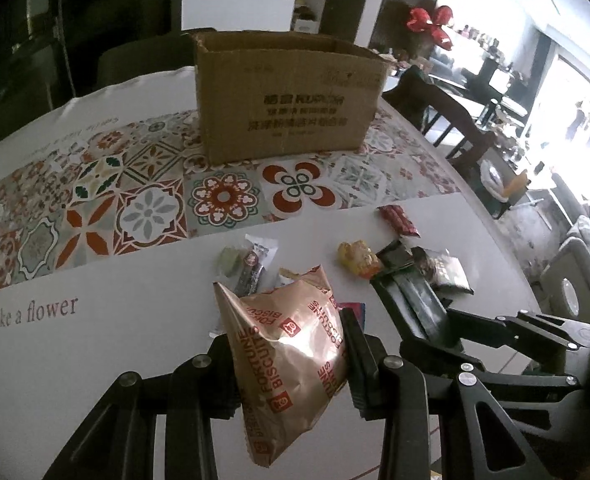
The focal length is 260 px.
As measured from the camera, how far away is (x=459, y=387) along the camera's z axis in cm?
6.0

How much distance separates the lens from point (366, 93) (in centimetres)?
28.5

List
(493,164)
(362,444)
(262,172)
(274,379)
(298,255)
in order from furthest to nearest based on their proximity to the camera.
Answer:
1. (493,164)
2. (262,172)
3. (298,255)
4. (362,444)
5. (274,379)

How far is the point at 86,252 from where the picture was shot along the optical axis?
216 mm

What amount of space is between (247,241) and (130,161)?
231mm

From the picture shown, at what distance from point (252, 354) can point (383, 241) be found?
24.3cm

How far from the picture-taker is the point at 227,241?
251 mm

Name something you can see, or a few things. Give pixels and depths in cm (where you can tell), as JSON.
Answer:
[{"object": "pink biscuit bag", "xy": [287, 349], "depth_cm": 7.2}, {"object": "table", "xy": [71, 341]}, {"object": "patterned runner", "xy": [147, 208], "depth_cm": 26.0}, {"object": "cardboard box", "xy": [287, 100], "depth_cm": 26.4}]

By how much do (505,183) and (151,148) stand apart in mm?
2048

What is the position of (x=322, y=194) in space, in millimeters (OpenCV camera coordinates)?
(34, -56, 309)

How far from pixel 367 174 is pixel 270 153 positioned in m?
0.14

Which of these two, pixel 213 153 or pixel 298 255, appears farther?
pixel 213 153

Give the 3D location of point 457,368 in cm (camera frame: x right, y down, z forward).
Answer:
(8.1, 6.3, 9.6)

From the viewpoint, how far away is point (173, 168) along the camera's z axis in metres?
0.30

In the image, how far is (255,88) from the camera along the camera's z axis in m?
0.24

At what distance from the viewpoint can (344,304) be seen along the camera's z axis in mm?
228

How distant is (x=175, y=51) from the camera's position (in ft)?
1.68

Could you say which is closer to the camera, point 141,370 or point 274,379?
point 274,379
